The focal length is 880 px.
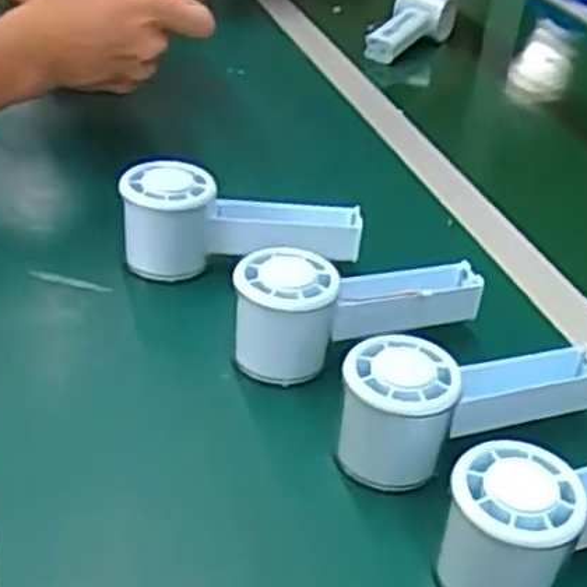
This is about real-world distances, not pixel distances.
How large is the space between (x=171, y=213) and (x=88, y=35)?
0.152 meters

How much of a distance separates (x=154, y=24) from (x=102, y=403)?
0.855 feet

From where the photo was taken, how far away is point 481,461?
1.225 ft

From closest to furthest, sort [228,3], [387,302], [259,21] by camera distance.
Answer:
1. [387,302]
2. [259,21]
3. [228,3]

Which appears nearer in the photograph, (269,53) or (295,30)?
(269,53)

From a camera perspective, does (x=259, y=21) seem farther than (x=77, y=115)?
Yes

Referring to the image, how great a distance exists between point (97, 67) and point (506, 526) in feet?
1.450

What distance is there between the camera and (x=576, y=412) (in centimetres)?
48.1

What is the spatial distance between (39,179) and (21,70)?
0.358 feet

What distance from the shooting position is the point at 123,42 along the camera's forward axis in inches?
24.24

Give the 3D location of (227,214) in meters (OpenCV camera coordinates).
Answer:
(-0.041, -0.050, 0.564)

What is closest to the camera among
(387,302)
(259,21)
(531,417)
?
(531,417)

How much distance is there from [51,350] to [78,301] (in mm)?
38

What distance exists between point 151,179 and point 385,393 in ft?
0.764

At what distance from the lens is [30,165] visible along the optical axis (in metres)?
0.703

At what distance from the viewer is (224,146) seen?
0.838 metres

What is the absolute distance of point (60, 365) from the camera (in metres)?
0.569

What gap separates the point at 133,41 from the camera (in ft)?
2.020

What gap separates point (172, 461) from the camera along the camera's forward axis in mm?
573

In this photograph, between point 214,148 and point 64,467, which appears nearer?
point 64,467

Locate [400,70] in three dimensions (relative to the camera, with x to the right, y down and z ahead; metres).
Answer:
(0.121, -0.251, 0.988)

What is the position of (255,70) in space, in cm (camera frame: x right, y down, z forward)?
(-3.7, -22.0, 88.2)

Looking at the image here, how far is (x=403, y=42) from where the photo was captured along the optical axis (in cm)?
99.1
